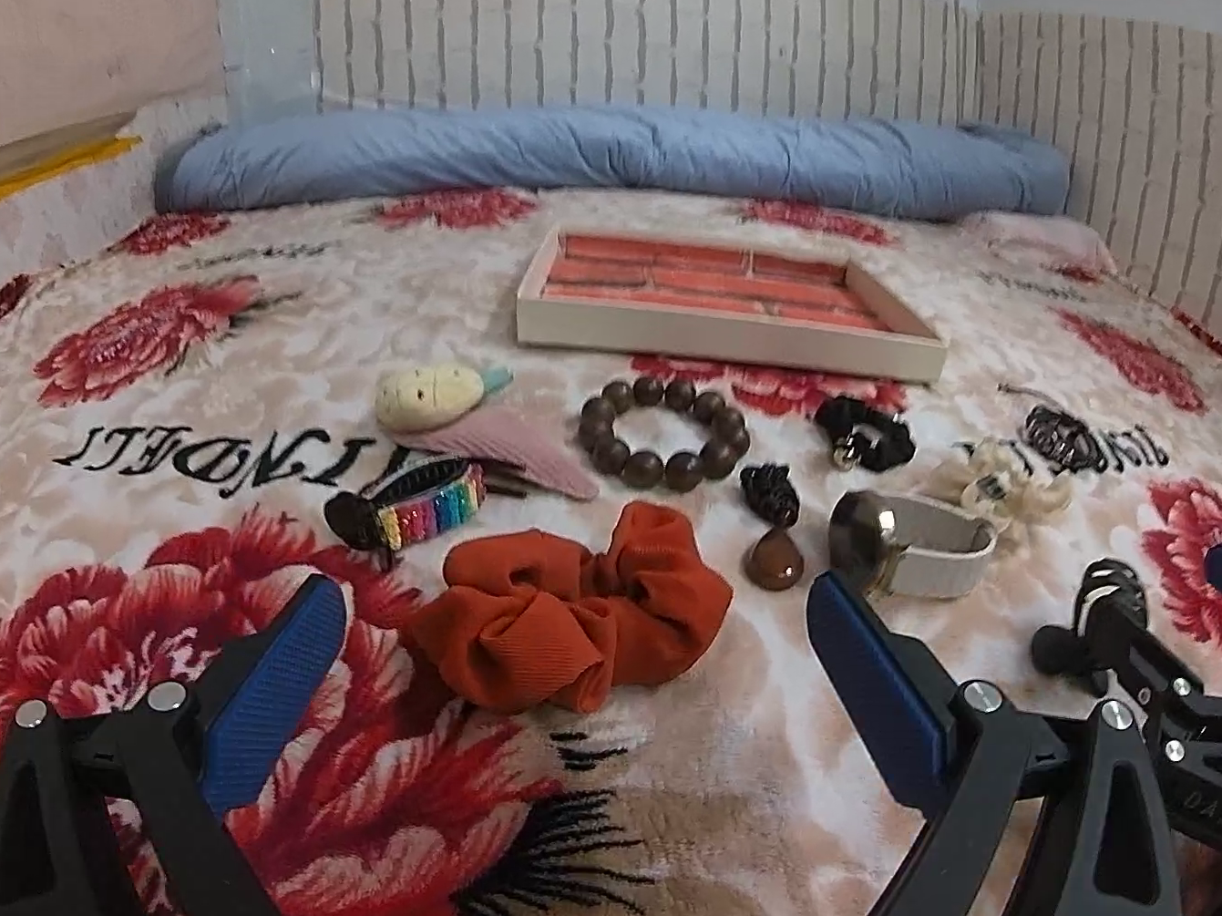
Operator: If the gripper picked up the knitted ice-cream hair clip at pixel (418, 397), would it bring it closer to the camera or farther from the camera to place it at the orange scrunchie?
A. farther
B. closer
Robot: B.
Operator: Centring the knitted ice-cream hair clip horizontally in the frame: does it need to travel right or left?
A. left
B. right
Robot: B.
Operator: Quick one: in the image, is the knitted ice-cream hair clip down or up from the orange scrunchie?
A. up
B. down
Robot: A.
